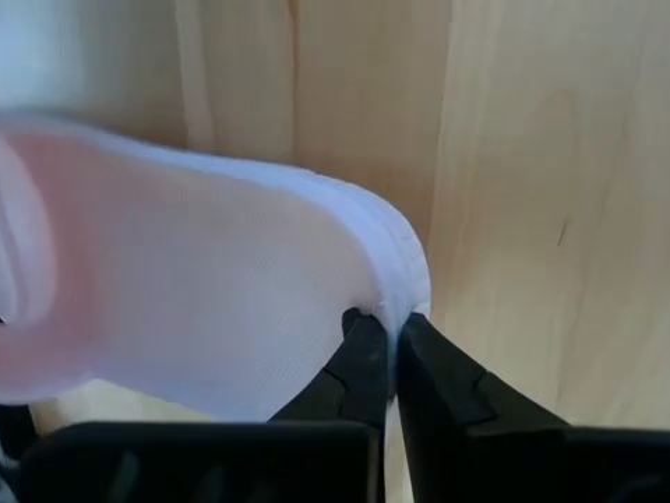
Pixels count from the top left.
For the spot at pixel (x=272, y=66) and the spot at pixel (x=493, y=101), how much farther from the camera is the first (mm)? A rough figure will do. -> 23 millimetres
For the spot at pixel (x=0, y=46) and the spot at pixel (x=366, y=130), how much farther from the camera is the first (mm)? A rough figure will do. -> 54 millimetres
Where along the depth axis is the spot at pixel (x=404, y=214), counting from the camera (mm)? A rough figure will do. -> 142 millimetres
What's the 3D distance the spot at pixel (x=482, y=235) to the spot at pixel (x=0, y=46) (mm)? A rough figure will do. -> 209 millimetres
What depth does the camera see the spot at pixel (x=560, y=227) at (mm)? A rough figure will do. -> 125 millimetres
